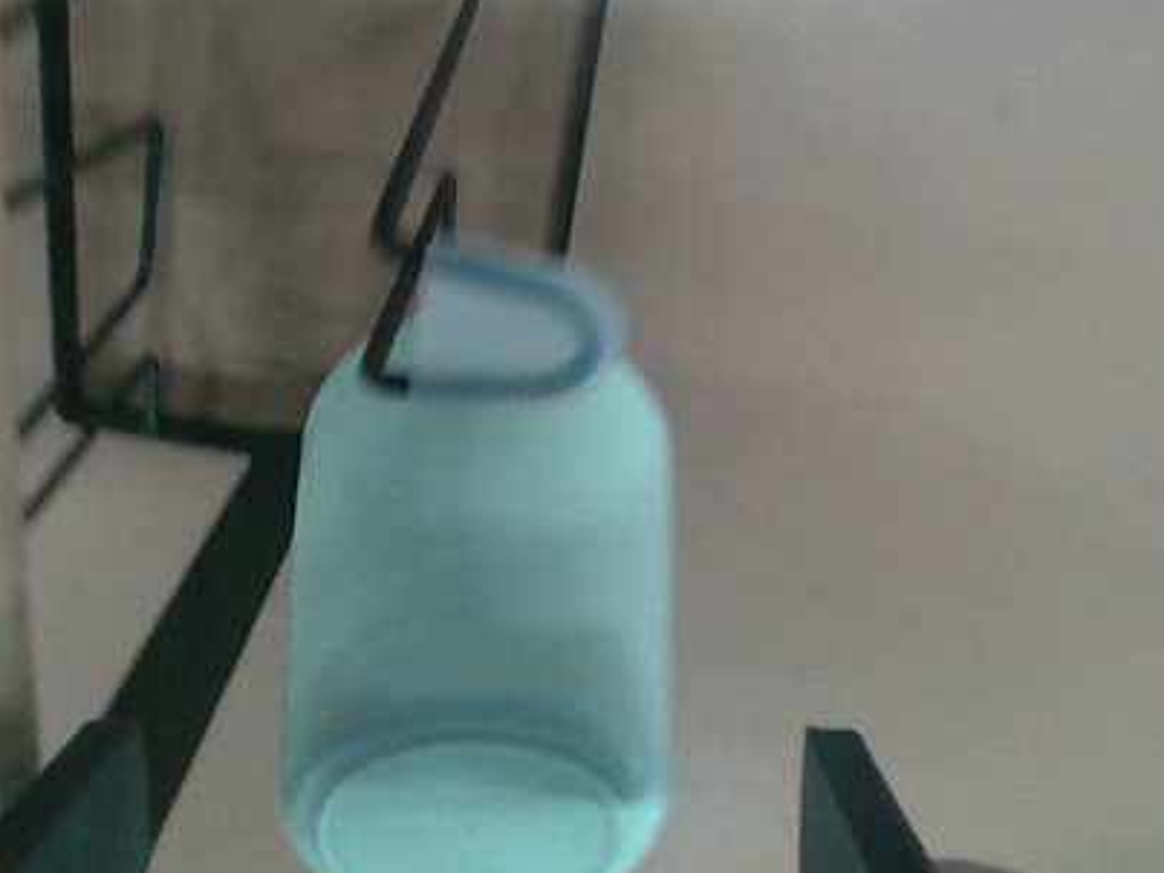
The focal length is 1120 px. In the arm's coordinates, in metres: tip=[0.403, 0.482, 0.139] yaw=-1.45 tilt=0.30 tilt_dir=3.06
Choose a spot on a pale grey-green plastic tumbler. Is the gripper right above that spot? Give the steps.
Pale grey-green plastic tumbler: at (483, 513)
Spot straight below the gripper: (487, 739)
Offset right in the image ≈ -0.003 m
Offset up in the image ≈ 0.020 m
Image right, in the arm's axes = (cos(yaw), sin(yaw)) = (cos(-1.45), sin(-1.45)) = (0.121, -0.993)
Image up, in the arm's axes = (-sin(yaw), cos(yaw)) = (0.993, 0.121)
Move = offset right × image right + offset up × image up = -0.003 × (0.121, -0.993) + 0.020 × (0.993, 0.121) = (0.019, 0.005) m
Goal = tip + move = (0.403, 0.482) + (0.019, 0.005) = (0.422, 0.487) m
Distance to move = √(0.019² + 0.005²) = 0.01965 m
Lined up (within 0.02 m)? 0.01965 < 0.02, so yes
